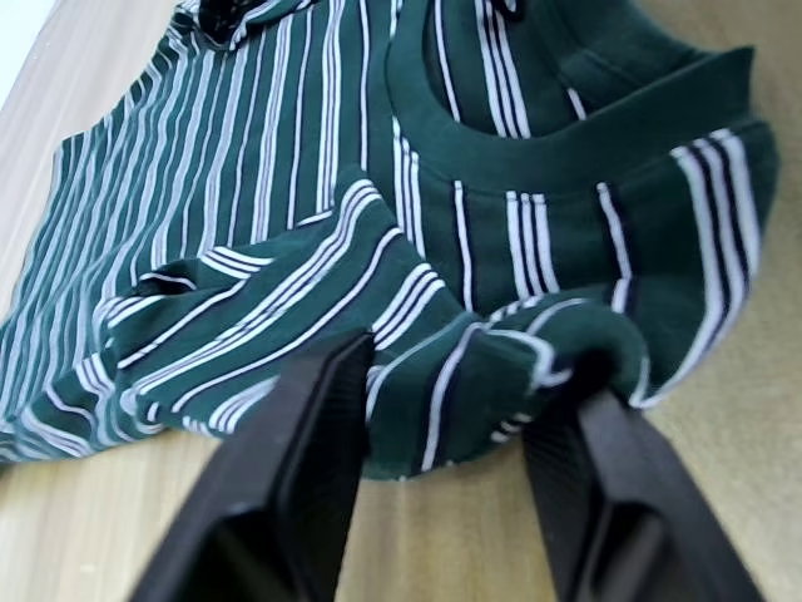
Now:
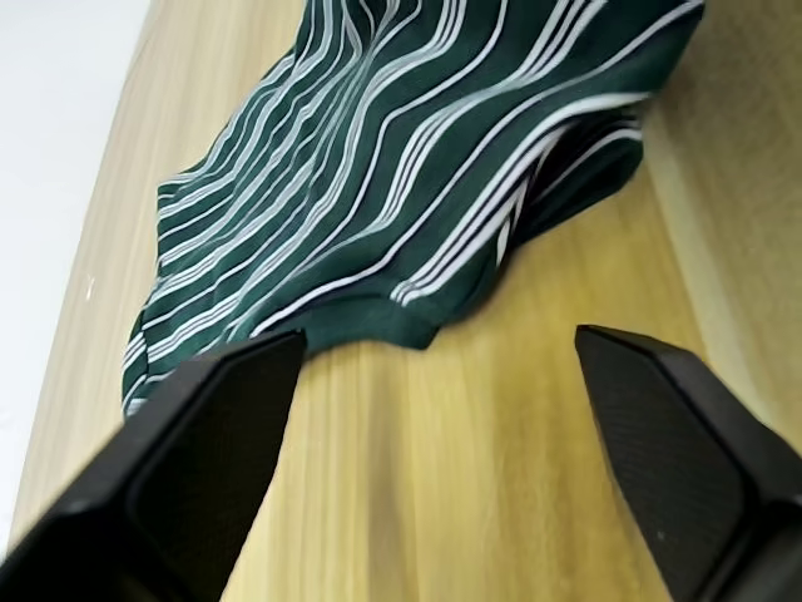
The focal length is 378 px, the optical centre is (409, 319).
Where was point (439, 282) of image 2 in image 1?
[333, 262]
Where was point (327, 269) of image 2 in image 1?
moved
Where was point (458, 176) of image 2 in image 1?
moved
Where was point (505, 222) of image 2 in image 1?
moved
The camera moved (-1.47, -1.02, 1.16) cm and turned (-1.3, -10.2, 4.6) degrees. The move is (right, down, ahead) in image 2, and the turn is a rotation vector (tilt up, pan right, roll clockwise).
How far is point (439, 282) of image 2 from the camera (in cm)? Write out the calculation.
In image 1: (333, 262)
Lens distortion: small
Corrected for the turn = (333, 262) rotated by (1.3, 10.2, -4.6) degrees = (397, 258)
Parallax in x = 397 - 439 = -42 px
Pixels from centre = 397 - 409 = -12 px
Depth = (focal length * move right - pixels from centre * move ahead) / parallax = (378 * (-1.47) - (-12) * 1.16) / (-42) = (-555.66 - (-13.92)) / (-42) = -541.74 / (-42) = 12.9 cm
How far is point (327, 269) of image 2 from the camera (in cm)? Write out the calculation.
In image 1: it moved, so can't triangulate
Depth ≈ 15.2 cm
